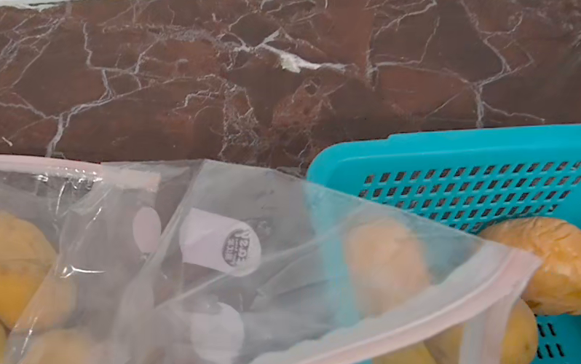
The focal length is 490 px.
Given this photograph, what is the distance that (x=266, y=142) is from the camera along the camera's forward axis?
0.46m

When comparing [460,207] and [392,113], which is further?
[392,113]

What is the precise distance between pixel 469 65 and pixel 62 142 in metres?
0.41

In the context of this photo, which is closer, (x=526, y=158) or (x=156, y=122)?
(x=526, y=158)

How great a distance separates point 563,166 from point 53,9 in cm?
45.0

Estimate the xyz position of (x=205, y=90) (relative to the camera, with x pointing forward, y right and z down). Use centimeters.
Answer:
(47.0, -8.2, -7.9)

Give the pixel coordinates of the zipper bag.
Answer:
(256, 305)

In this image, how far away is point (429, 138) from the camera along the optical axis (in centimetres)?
36.1

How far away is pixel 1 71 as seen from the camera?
0.42 metres

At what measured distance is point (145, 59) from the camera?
0.47 meters

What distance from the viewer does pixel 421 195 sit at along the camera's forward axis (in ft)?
1.26

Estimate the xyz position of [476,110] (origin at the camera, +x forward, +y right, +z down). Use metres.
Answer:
(0.543, 0.165, -0.058)

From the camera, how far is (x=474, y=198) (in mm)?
404

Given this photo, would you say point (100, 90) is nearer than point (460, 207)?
No

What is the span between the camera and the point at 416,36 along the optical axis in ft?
1.89

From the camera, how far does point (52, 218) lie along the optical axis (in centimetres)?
35.5

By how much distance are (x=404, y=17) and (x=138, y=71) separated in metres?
0.29

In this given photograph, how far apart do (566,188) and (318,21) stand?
26.7cm
